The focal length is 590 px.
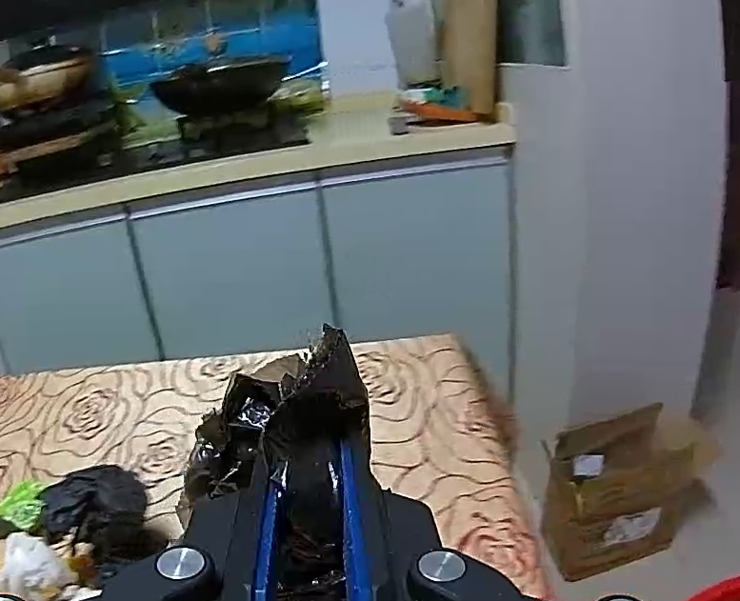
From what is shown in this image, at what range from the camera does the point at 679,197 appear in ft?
2.956

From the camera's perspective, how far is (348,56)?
4.927 ft

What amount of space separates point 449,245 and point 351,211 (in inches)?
8.18

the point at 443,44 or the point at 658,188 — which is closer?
the point at 658,188

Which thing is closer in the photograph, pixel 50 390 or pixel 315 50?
pixel 50 390

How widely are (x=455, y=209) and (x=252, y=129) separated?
0.507 metres

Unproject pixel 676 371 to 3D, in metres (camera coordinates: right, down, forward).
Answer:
(0.619, 0.139, 1.059)

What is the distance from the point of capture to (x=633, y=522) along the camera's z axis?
3.199 ft

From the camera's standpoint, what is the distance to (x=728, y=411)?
1.397m

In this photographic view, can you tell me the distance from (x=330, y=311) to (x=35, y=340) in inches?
24.49

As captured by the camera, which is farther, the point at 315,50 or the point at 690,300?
the point at 315,50

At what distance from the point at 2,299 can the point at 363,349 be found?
878mm

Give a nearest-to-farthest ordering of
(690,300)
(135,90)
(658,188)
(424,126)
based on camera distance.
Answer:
(658,188), (690,300), (424,126), (135,90)

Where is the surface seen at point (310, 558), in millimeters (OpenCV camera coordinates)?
(-11, 52, 110)

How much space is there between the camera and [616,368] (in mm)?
1025

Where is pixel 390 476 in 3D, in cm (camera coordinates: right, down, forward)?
(1.6, 12.2, 39.7)

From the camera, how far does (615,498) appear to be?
94.3cm

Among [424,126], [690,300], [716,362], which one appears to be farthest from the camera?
[716,362]

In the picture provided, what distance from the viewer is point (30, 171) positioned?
1180 mm

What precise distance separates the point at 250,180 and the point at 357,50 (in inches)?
26.45

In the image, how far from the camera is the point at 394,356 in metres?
0.547

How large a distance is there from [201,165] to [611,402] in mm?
900

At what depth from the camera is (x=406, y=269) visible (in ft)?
3.811
